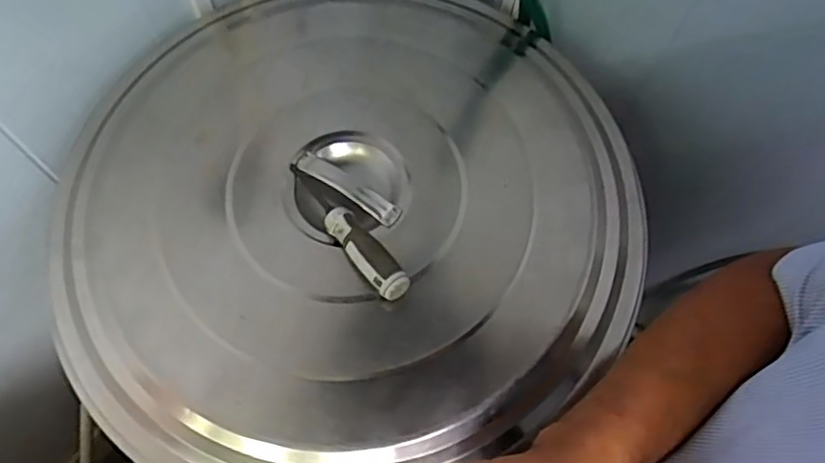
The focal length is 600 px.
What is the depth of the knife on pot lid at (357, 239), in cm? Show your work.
Edge pixels: (299, 160), (404, 295)
Physical size ≈ 17.0 cm
Size in the image = sqrt((404 - 299)^2 + (295 - 160)^2) = 171 px
Distance = focal length * physical size / size in the image = 600 * 17.0 / 171 = 59.6 cm
